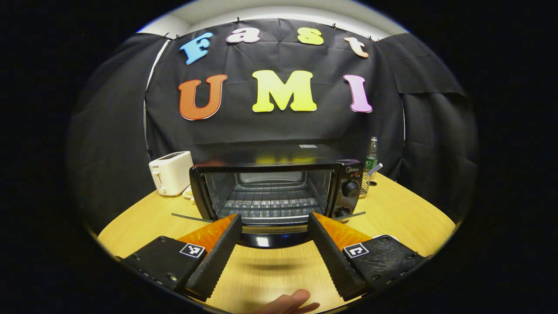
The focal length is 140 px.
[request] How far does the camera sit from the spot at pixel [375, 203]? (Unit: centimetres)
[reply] 32.0 cm.
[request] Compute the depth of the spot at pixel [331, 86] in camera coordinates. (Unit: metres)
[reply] 0.629 m.
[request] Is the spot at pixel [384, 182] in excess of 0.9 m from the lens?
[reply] No.
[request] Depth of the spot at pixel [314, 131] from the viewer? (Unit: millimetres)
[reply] 660 mm.
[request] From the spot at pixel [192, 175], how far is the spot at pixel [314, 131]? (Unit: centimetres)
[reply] 59.2 cm.
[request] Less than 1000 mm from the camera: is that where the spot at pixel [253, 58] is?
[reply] Yes.
